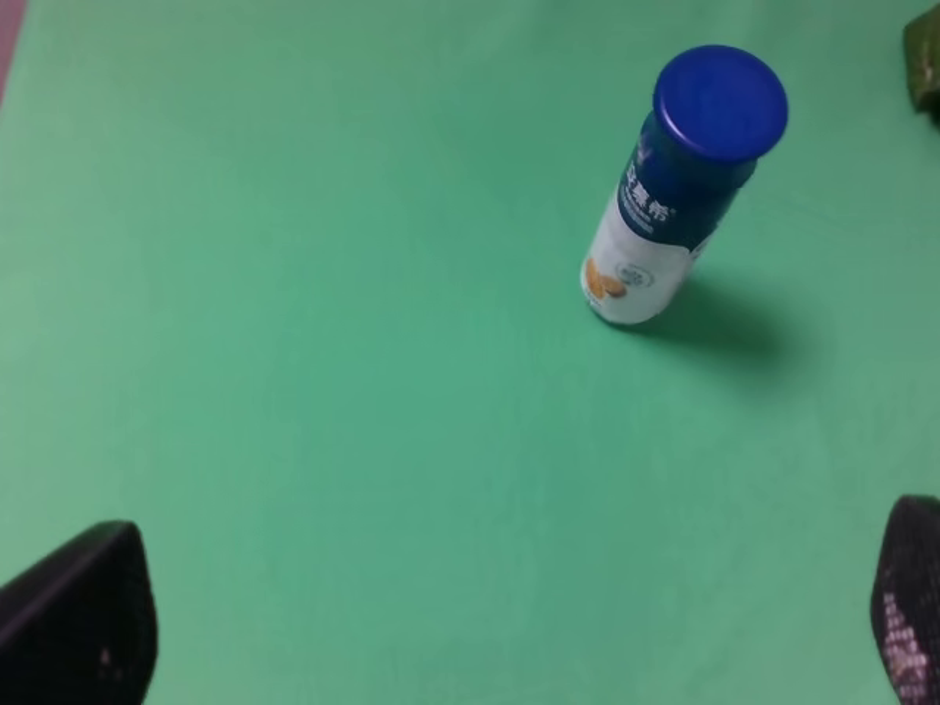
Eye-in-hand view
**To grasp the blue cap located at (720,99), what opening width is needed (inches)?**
1.9

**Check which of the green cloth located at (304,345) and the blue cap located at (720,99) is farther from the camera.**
green cloth

